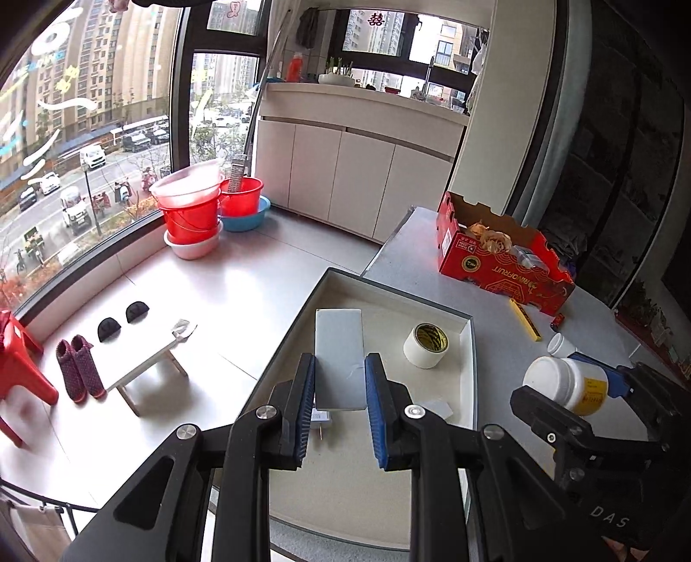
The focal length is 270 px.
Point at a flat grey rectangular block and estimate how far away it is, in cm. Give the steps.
Pixel: (339, 357)
Edges: (340, 308), (340, 411)
Apparent size = 411 - 308 = 103 px
True size ≈ 4.9 cm
Distance = focal length × true size / apparent size = 270 × 4.9 / 103 = 12.8 cm
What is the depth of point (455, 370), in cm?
29.1
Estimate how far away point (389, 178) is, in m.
1.190
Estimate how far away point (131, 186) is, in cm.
94.7
